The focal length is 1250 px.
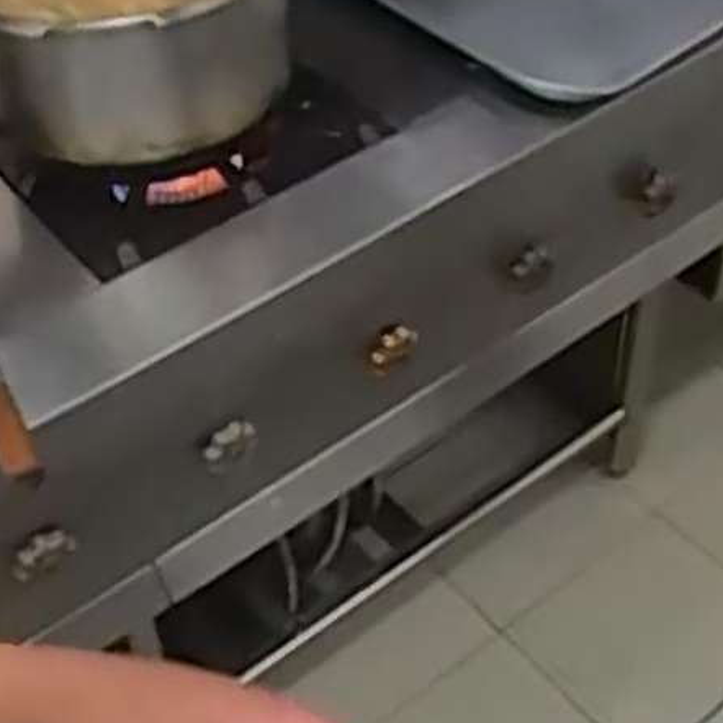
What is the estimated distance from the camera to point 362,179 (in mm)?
1160

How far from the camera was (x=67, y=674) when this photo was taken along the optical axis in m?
0.394

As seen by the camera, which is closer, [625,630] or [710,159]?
[710,159]

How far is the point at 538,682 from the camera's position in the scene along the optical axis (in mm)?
1684

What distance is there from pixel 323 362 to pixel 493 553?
848 millimetres

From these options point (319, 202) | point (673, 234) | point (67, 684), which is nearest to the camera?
point (67, 684)

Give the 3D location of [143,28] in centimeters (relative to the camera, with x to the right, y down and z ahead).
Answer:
(-16.0, -24.4, 90.1)

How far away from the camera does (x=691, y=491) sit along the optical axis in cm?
192.0

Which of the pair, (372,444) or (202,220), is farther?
(372,444)

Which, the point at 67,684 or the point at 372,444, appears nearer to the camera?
the point at 67,684

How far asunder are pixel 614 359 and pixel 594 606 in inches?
14.13

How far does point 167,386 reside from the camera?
1006mm

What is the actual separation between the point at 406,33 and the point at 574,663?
3.415 ft

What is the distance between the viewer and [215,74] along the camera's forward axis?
3.302ft

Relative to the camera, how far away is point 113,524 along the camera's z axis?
1021mm

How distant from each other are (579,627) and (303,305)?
971mm

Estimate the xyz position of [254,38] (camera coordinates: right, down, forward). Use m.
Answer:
(-0.088, -0.266, 1.016)

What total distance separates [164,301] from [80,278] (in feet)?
0.614

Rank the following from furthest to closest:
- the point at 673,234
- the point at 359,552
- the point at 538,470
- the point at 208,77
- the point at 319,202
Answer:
1. the point at 538,470
2. the point at 359,552
3. the point at 673,234
4. the point at 319,202
5. the point at 208,77

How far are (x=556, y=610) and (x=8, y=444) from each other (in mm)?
1169

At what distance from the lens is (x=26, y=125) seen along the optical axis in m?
0.998

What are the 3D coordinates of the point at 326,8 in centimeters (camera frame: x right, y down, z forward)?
(-3.4, -33.8, 118.2)

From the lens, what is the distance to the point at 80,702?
384 millimetres
